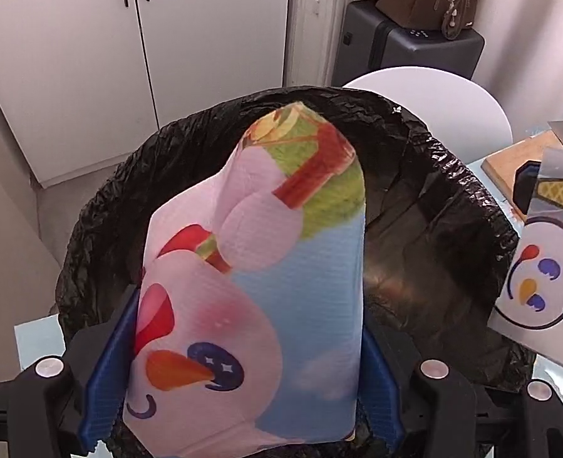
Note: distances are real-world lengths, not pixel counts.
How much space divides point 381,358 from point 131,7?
1.14 m

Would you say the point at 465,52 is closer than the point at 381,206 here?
No

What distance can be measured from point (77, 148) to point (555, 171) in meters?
1.39

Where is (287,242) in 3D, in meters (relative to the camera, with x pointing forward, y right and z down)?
(0.082, 0.001, 0.003)

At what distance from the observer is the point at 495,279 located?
0.20 metres

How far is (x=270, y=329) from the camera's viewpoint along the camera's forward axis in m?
0.08

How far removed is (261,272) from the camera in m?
0.08

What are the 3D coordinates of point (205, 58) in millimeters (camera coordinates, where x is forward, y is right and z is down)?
(1174, -247, -564)

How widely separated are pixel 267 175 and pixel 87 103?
1244 millimetres

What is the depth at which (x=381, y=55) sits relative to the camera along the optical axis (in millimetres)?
962

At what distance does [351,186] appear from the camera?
85 mm

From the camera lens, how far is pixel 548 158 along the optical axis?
0.13 metres

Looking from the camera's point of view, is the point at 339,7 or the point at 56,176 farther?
the point at 56,176

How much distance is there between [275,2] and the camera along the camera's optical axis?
43.91 inches

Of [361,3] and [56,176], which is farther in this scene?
[56,176]

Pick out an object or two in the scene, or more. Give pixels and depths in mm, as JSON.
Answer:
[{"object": "cartoon-printed paper bag", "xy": [248, 290], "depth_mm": 82}]

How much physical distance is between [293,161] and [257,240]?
1.9cm

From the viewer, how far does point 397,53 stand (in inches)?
35.79
